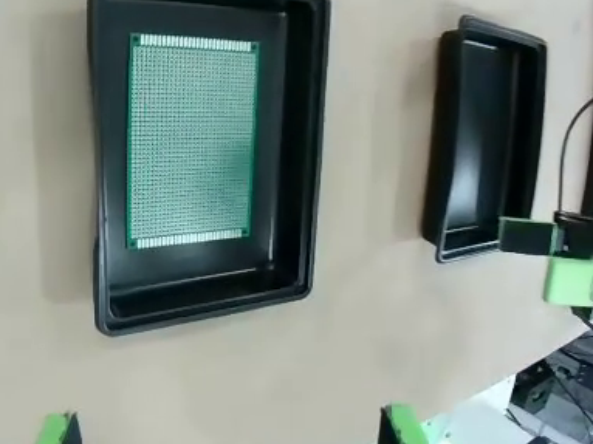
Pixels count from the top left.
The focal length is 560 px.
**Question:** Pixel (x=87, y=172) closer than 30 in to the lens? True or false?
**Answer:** True

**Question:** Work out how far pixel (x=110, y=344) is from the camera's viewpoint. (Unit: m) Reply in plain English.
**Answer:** The estimated depth of pixel (x=110, y=344) from the camera is 0.310 m.

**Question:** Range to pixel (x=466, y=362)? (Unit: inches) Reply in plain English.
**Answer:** Pixel (x=466, y=362) is at a depth of 21.7 in.

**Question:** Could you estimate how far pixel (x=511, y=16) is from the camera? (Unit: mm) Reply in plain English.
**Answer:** In camera coordinates, pixel (x=511, y=16) has a depth of 465 mm.

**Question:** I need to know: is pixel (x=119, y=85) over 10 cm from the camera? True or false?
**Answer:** True

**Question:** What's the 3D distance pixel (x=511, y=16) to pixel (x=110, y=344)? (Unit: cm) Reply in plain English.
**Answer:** The real-world distance between pixel (x=511, y=16) and pixel (x=110, y=344) is approximately 43.2 cm.

